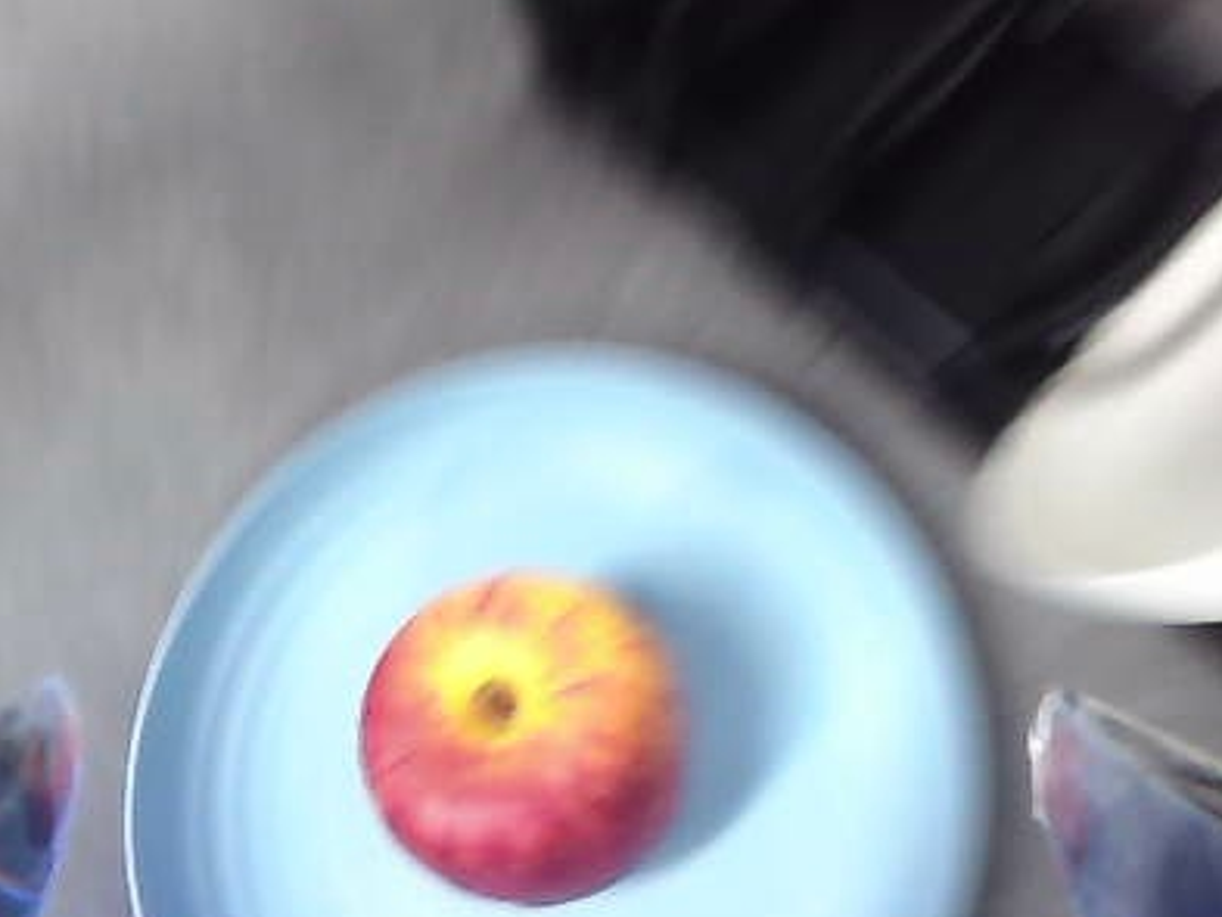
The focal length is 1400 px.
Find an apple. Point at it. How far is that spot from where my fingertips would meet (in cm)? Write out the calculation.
Where the fingertips would meet: at (564, 732), depth ~ 13.4 cm
Apple: at (523, 722), depth ~ 28.4 cm
Ahead = object depth - fingertip depth = 28.4 - 13.4 = 15.0 cm
Right of the fingertips ~ -0.8 cm
Down from the fingertips ~ 2.7 cm
Total distance = sqrt(ahead**2 + right**2 + down**2) = sqrt(15.0**2 + (-0.8)**2 + 2.7**2) = 15.3 cm
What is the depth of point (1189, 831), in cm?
10.5
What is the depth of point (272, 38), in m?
0.431
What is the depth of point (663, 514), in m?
0.364
